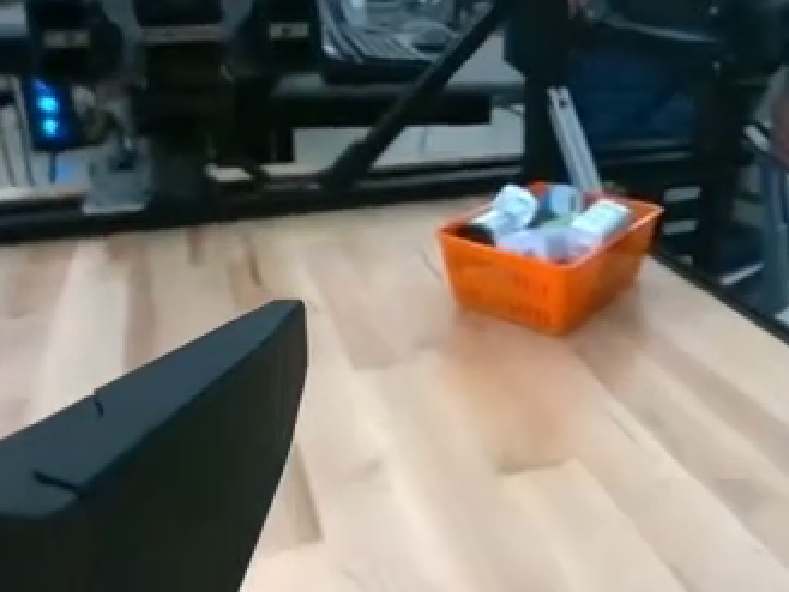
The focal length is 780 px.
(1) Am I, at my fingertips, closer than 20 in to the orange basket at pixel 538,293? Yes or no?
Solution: Yes
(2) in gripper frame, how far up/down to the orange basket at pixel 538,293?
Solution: 7.2 in down
